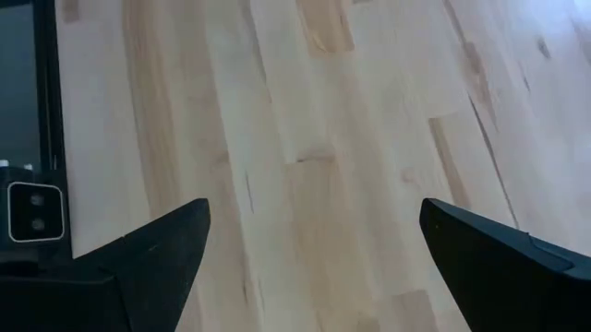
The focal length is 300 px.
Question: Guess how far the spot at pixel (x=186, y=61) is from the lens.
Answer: Roughly 287 mm

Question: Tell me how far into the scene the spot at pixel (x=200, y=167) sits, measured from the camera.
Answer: Roughly 266 mm

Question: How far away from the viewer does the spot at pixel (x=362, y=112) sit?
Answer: Roughly 273 mm

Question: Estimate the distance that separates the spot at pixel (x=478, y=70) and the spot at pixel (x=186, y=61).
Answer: Roughly 275 mm

